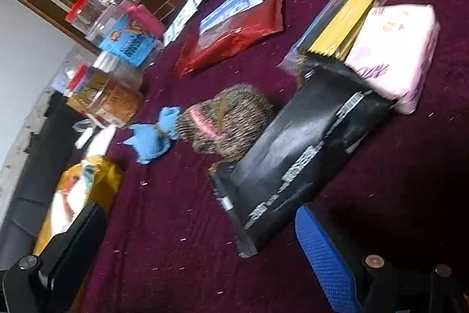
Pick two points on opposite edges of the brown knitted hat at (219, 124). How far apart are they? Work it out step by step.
Actual span ≈ 6.8 cm
Endpoints: (197, 153), (251, 85)
Span in pixels = √((251 - 197)² + (153 - 85)²) = 87 px
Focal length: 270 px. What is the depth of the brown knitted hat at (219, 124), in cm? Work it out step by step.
Distance = focal length · actual span / span in pixels = 270 · 6.8 / 87 = 21.1 cm
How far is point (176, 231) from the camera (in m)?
0.23
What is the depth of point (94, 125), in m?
0.61
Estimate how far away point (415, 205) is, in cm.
9.8
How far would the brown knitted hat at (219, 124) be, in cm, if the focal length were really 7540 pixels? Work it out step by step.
Distance = focal length · actual span / span in pixels = 7540 · 6.8 / 87 = 589.3 cm
